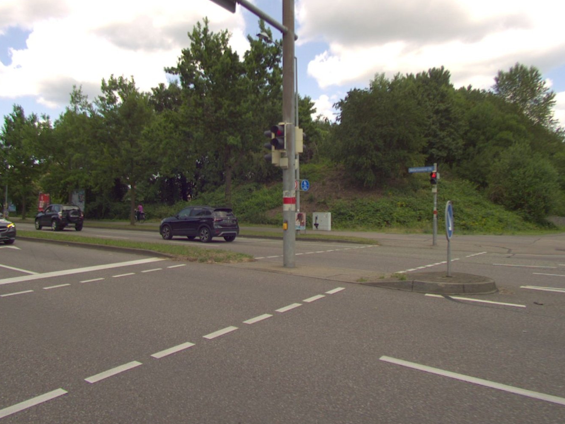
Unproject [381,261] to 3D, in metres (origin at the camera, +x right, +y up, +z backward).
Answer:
(2.64, -1.30, -11.98)

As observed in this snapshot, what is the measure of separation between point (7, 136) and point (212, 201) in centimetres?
2209

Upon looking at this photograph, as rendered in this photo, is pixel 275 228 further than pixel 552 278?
Yes

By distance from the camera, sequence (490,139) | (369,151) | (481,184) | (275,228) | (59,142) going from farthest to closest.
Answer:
(490,139) > (481,184) > (59,142) > (369,151) > (275,228)

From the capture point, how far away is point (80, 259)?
10.3 m

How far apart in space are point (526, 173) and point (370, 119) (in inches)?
522

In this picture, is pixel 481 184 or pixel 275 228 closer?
pixel 275 228

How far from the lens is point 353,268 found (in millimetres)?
9981

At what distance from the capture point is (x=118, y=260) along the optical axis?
1024 cm

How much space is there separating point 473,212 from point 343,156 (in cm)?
976

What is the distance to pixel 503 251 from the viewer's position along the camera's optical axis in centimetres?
1811

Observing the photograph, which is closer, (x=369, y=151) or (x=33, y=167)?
(x=369, y=151)

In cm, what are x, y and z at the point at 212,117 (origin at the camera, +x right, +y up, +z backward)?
(-389, 512, -2316)

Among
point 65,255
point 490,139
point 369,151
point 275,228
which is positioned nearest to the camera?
point 65,255

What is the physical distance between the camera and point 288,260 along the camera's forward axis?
461 inches

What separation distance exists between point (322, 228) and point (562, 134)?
3576 centimetres

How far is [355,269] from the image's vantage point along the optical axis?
32.6 ft

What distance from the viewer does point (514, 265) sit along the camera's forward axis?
40.6 feet

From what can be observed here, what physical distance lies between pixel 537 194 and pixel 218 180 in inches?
1045

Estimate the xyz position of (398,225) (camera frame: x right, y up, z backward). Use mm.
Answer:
(7314, -841, -28315)

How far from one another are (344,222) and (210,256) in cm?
2060

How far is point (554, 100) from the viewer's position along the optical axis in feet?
154

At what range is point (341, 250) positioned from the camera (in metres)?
15.6
